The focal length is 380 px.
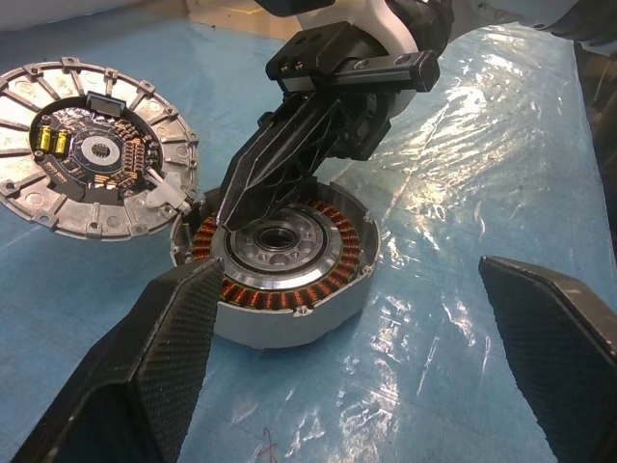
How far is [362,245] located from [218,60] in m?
0.386

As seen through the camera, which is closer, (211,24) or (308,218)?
(308,218)

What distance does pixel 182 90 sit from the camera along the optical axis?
0.385 m

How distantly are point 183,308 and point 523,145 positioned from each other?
1.103 ft

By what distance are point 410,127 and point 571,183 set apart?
0.434 ft

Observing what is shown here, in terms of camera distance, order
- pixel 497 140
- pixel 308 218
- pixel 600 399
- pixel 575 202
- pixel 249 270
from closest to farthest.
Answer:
pixel 600 399
pixel 249 270
pixel 308 218
pixel 575 202
pixel 497 140

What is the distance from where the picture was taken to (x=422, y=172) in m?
0.279

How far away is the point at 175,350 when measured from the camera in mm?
69

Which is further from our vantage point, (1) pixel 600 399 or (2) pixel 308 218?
(2) pixel 308 218

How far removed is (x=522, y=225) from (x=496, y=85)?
263 mm

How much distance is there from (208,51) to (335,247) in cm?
42.6

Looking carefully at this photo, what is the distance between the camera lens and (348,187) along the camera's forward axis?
0.260 meters

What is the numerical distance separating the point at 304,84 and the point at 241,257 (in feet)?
0.267

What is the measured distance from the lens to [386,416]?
0.477 feet

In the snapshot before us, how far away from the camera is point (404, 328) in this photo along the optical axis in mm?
176

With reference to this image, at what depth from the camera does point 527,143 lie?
0.323 m

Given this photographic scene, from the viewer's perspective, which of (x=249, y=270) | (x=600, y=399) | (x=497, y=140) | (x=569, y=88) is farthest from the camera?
(x=569, y=88)

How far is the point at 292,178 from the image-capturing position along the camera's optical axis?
0.165 metres

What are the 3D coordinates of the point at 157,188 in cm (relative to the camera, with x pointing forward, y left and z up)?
(17.6, 7.1, 2.2)

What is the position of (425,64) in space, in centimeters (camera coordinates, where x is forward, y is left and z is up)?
(13.5, -4.2, 6.2)

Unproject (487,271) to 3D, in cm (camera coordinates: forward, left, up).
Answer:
(9.6, -4.5, -0.9)

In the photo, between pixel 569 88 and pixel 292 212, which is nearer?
pixel 292 212

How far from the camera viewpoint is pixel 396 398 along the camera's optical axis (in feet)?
0.494
